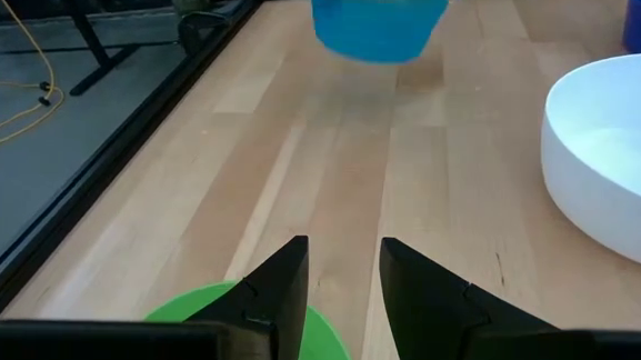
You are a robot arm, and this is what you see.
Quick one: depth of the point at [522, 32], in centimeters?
41.8cm
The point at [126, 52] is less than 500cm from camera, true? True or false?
true
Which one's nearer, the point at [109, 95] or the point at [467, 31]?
the point at [467, 31]
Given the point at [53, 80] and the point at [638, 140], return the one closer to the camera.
the point at [638, 140]
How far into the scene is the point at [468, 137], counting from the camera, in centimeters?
29.8cm
